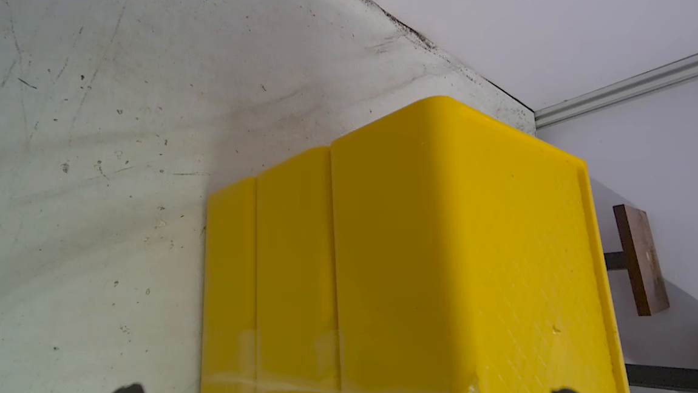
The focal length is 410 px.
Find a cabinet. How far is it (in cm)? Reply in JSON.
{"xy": [406, 294], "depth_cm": 18.0}
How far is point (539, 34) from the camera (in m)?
0.627
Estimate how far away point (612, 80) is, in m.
0.774
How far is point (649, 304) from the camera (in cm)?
58.7
